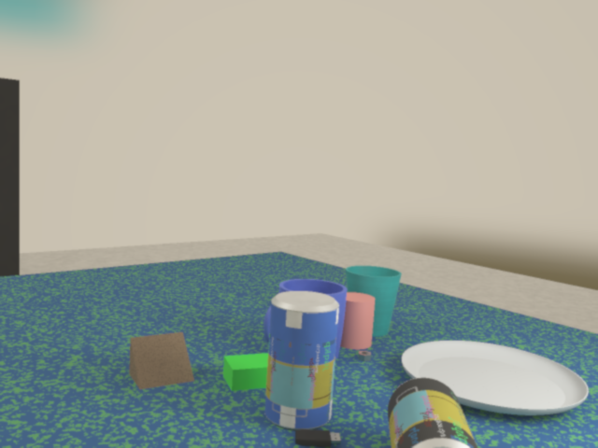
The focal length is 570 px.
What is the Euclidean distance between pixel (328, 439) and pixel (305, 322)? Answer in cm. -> 10.6 cm
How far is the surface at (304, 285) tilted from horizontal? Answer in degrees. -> 88 deg
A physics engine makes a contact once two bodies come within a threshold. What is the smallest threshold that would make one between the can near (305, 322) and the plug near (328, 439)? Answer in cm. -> 0.6 cm
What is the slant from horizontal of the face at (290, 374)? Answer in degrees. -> 90 deg
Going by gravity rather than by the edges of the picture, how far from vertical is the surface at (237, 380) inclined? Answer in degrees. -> 0 deg
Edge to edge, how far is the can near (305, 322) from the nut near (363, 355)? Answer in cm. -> 15.4 cm
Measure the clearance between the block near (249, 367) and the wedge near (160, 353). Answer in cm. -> 3.4 cm
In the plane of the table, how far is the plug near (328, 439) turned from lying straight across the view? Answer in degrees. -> 2 deg
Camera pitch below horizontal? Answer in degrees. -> 7 deg
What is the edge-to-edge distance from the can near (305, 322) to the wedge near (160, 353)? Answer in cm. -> 10.5 cm
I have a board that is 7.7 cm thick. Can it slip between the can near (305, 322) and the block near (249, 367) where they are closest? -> no
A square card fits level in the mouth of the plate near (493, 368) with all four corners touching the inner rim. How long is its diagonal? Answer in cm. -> 20.7 cm
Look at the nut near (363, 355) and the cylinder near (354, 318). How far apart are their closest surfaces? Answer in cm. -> 2.9 cm
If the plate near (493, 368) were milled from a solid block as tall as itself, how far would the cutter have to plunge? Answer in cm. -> 1.5 cm
